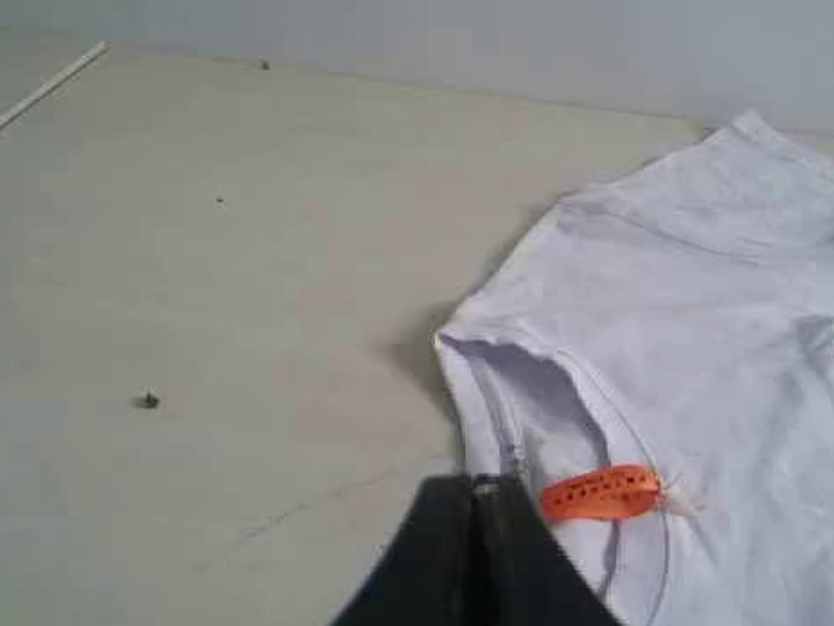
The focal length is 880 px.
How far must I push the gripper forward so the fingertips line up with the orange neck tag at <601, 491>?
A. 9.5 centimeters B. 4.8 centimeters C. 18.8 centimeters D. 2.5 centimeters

C. 18.8 centimeters

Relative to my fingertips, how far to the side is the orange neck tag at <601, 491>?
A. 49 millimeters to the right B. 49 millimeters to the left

A. 49 millimeters to the right

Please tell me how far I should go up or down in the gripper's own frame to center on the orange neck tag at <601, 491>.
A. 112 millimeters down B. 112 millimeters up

A. 112 millimeters down

